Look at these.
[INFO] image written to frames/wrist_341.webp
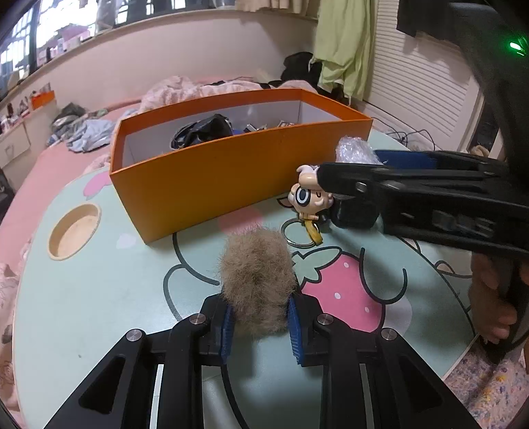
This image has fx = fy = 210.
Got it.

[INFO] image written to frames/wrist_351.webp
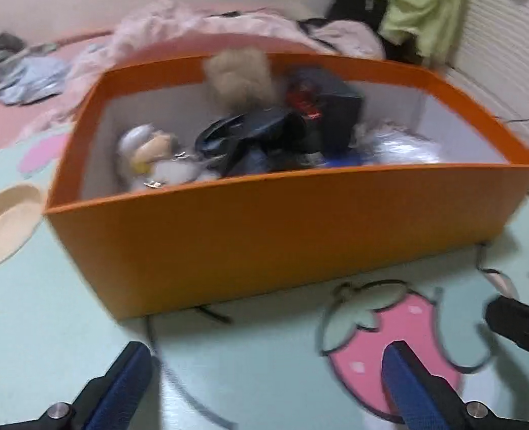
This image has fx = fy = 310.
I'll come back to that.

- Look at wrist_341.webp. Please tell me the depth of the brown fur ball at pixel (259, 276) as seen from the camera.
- 96 mm
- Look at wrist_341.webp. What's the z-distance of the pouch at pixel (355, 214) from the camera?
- 152 mm
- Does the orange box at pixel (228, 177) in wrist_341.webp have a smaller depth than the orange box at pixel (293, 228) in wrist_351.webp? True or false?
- False
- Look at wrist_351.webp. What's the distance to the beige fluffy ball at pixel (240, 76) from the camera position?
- 151 mm
